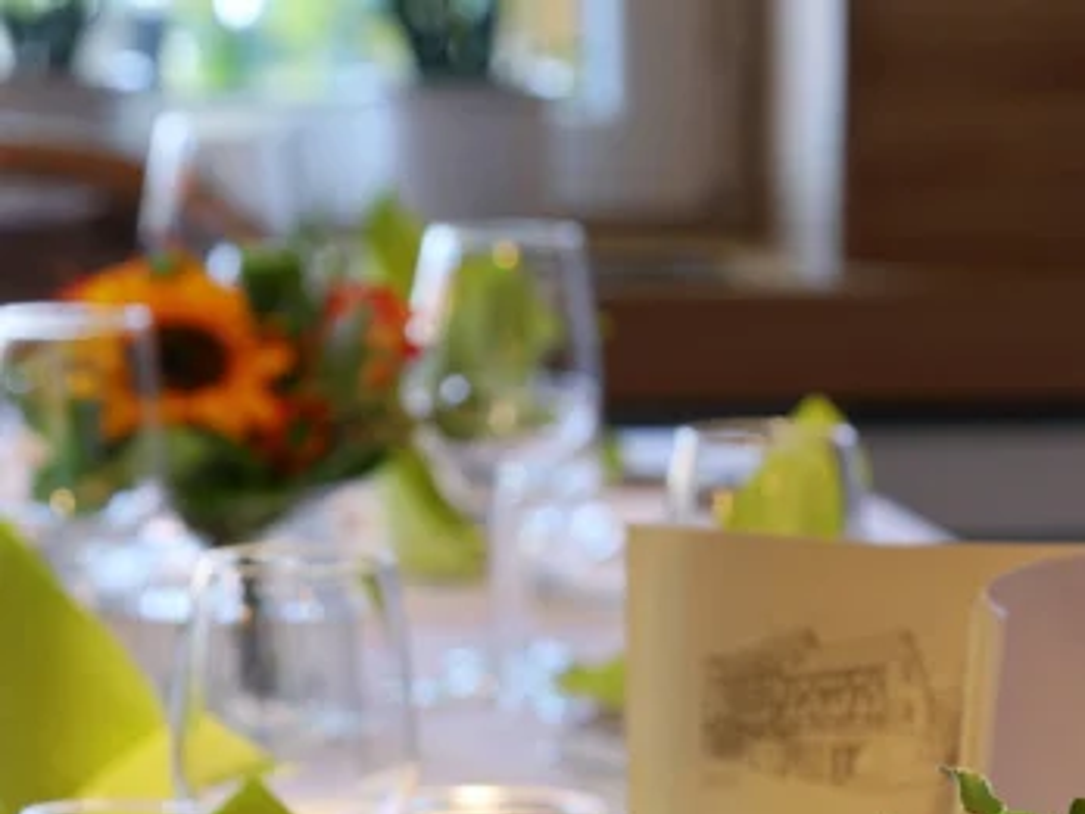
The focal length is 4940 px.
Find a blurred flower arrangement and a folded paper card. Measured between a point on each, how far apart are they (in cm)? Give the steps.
Blurred flower arrangement: at (260, 382), depth ≈ 266.2 cm
Folded paper card: at (865, 678), depth ≈ 160.8 cm
Difference across the image ≈ 34.8 cm
Depth difference = 266.2 - 160.8 = 105.4 cm
Straight-line distance = sqrt(difference across the image^2 + depth difference^2) = sqrt(34.8^2 + 105.4^2) = 111.0 cm
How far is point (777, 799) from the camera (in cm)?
164.1
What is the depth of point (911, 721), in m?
1.596
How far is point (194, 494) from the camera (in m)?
2.660
